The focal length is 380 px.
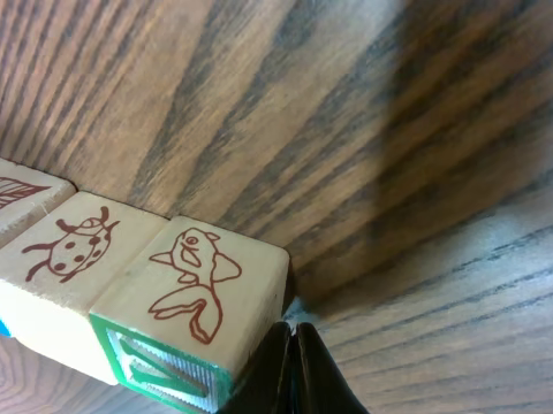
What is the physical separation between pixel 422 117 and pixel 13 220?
0.295ft

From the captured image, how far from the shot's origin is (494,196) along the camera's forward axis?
0.060m

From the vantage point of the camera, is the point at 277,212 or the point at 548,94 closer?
the point at 548,94

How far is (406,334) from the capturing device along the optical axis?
0.289ft

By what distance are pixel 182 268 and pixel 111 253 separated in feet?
0.059

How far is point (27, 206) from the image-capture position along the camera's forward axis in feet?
0.298

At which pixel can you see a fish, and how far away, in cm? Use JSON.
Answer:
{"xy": [198, 289], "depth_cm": 7.7}

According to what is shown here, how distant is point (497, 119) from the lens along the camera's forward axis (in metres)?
0.053

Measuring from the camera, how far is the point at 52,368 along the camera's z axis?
0.209 metres

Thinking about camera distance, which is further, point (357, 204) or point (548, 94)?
point (357, 204)

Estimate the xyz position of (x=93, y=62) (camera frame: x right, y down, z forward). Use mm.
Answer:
(-36, -29, 75)

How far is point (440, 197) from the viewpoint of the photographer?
0.210ft

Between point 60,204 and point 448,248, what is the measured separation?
92 millimetres

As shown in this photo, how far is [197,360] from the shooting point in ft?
0.218

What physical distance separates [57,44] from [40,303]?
5.2 cm

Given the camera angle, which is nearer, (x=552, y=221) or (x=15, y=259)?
(x=552, y=221)

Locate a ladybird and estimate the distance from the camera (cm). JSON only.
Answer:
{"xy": [72, 246], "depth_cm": 8.6}

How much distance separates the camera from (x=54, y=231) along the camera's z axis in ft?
0.291

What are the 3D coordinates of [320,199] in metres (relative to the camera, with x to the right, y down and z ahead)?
(0.009, -0.001, 0.074)
